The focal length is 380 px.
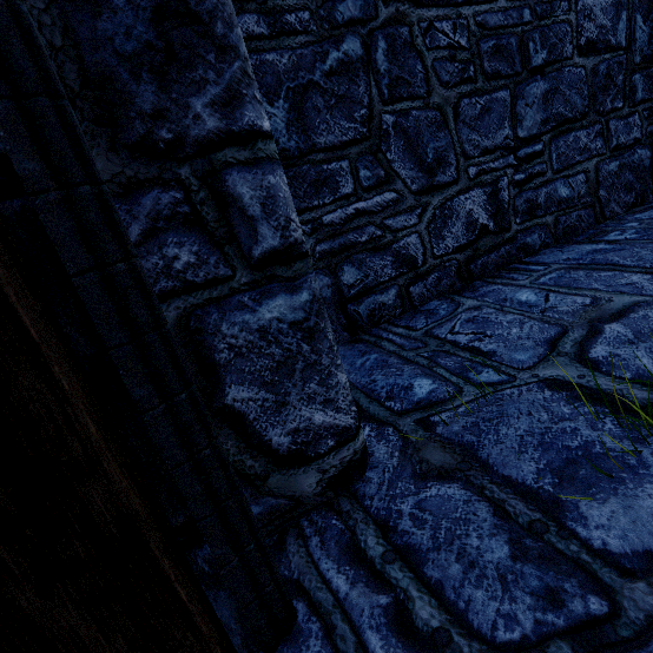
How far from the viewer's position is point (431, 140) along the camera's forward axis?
3.45 m

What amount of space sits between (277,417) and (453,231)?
9.65 ft

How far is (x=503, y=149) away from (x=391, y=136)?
1349mm

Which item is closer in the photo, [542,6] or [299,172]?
[299,172]

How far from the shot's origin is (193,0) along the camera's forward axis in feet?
3.89

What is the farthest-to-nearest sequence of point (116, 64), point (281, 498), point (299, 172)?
point (299, 172), point (281, 498), point (116, 64)

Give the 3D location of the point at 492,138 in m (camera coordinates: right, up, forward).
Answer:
(1.66, 1.90, 3.72)

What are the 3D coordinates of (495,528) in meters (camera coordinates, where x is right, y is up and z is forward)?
(0.64, -0.76, 1.46)

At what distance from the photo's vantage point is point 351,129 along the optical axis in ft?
10.3

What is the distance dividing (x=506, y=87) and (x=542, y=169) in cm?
96

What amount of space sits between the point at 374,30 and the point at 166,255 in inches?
116

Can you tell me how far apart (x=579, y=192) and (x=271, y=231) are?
4.48m

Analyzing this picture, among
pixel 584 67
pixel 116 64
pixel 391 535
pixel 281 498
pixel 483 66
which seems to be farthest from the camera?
pixel 584 67

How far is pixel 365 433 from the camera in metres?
2.20

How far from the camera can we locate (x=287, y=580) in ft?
4.96

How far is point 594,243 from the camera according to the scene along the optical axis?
4051 millimetres

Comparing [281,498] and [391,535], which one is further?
[281,498]

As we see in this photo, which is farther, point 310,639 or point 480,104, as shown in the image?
point 480,104

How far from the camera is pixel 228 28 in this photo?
1.26 m

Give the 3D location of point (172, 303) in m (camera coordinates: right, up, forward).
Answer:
(-0.55, 0.09, 1.35)

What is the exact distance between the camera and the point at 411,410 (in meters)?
2.27

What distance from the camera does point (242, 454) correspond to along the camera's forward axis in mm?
1587

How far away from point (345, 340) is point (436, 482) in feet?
6.29
